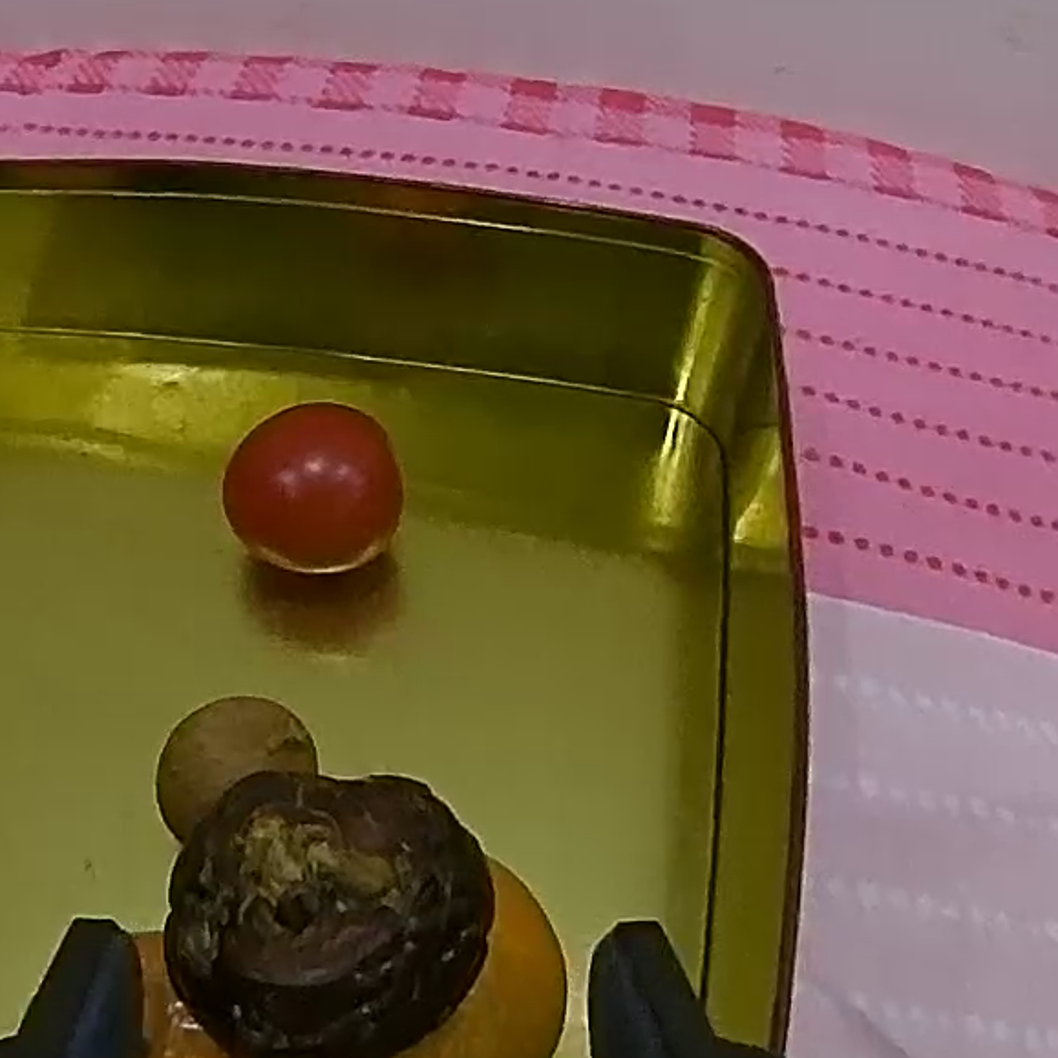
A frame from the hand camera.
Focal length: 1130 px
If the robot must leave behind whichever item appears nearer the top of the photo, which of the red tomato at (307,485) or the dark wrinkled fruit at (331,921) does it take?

the dark wrinkled fruit

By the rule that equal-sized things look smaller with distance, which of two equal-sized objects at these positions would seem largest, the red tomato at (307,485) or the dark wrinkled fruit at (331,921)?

the dark wrinkled fruit

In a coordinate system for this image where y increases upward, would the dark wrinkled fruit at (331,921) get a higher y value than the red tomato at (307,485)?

no

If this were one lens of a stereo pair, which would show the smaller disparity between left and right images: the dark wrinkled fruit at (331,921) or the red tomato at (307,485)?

the red tomato

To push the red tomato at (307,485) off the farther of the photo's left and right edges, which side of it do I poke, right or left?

left

